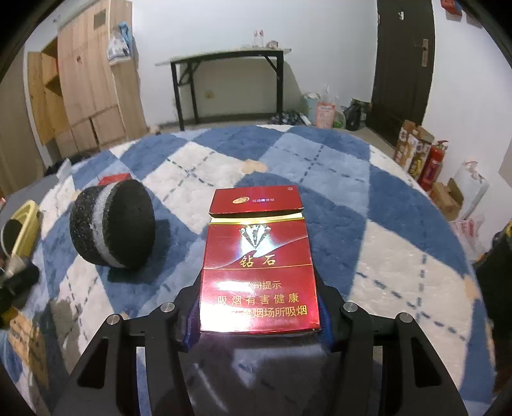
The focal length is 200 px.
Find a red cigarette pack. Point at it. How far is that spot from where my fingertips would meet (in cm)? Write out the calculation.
Where the fingertips would meet: at (260, 271), depth ≈ 12.9 cm
Red cigarette pack: at (258, 288), depth ≈ 8.8 cm
Ahead = object depth - fingertip depth = 8.8 - 12.9 = -4.1 cm
Right of the fingertips ≈ -0.1 cm
Down from the fingertips ≈ -0.4 cm
Straight-line distance = √(ahead² + right² + down²) = √((-4.1)² + (-0.1)² + (-0.4)²) = 4.1 cm
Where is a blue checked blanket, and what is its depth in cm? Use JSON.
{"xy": [383, 244], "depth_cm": 14.2}
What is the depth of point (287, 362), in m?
0.093
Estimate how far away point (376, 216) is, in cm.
16.2
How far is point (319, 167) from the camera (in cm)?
21.4
